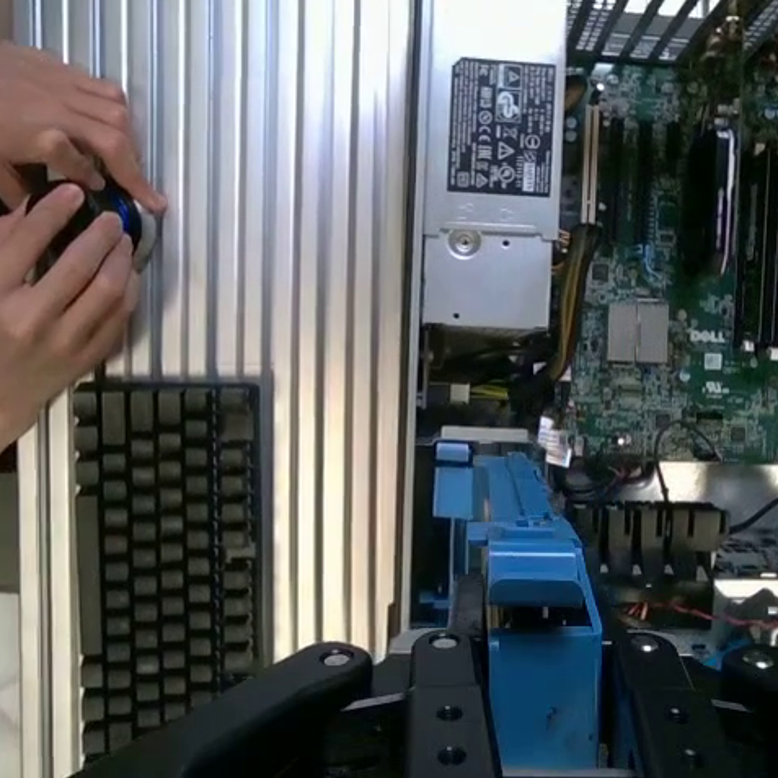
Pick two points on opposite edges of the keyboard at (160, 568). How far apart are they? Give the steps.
Actual span: about 11.4 cm
Edge pixels: (90, 570), (259, 566)
Span in pixels = sqrt((259 - 90)^2 + (570 - 566)^2) = 169 px
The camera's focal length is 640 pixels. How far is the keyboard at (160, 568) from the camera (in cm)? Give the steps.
Depth = focal length * actual span / span in pixels = 640 * 11.4 / 169 = 43.2 cm
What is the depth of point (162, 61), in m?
0.466
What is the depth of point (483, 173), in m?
0.312
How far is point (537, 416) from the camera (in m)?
0.419
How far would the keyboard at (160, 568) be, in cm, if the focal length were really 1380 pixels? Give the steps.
Depth = focal length * actual span / span in pixels = 1380 * 11.4 / 169 = 93.1 cm
